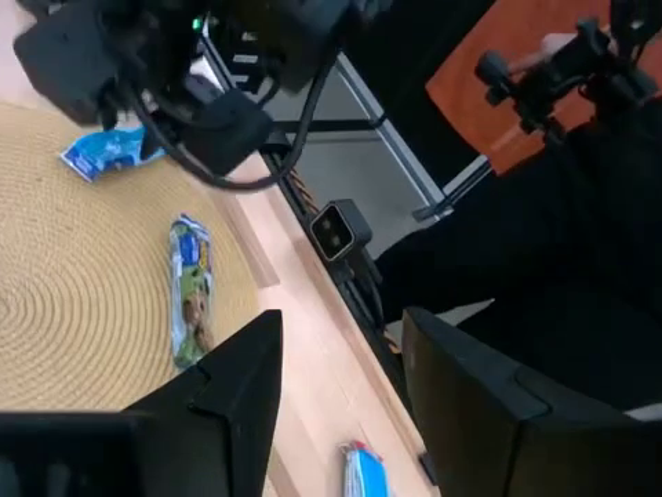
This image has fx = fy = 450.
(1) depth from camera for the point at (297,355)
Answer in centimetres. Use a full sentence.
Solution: The point at (297,355) sits 36.7 cm from the camera.
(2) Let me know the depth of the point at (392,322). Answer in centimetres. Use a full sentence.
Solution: The distance from the camera to the point at (392,322) is 43.9 cm.
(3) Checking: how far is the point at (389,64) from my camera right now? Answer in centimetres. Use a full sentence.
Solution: The point at (389,64) sits 219.9 cm from the camera.
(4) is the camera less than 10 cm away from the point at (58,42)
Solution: No
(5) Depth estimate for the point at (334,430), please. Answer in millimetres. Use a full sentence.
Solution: The point at (334,430) has a depth from the camera of 349 mm.
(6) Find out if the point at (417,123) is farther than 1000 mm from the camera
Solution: Yes
